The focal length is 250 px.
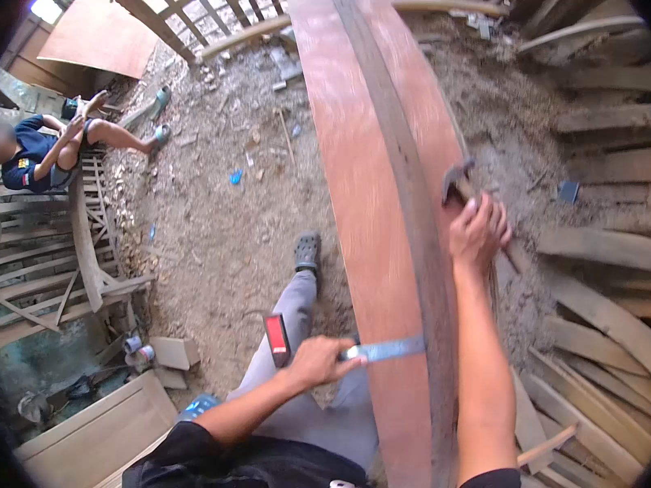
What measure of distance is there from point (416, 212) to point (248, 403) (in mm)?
431

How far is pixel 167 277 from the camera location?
1402 millimetres

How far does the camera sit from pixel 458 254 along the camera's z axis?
37.7cm

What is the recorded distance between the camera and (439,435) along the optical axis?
388 millimetres

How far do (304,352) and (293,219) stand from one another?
846 mm

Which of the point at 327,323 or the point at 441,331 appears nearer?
the point at 441,331

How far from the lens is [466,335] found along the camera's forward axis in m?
0.31

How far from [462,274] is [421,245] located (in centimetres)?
8.7

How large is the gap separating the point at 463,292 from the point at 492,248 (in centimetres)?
10.2

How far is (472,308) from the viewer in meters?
0.33

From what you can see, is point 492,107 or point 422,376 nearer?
point 422,376

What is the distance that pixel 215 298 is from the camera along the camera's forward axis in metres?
1.33

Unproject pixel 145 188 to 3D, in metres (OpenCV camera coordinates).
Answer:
(-1.316, -0.403, 1.441)

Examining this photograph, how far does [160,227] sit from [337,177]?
149.7 cm

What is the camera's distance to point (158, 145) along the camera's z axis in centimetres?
135.3

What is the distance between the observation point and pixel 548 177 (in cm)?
96.4

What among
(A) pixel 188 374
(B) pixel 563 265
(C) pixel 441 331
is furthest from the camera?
(A) pixel 188 374

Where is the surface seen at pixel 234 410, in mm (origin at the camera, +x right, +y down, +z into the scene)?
(-149, 266, 315)

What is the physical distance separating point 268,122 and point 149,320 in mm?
1633

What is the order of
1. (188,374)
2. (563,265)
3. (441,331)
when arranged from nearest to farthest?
(441,331), (563,265), (188,374)

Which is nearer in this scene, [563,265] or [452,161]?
[452,161]

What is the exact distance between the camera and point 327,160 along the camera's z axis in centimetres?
44.4

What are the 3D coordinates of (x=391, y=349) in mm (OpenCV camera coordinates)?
(123, 198, 427)
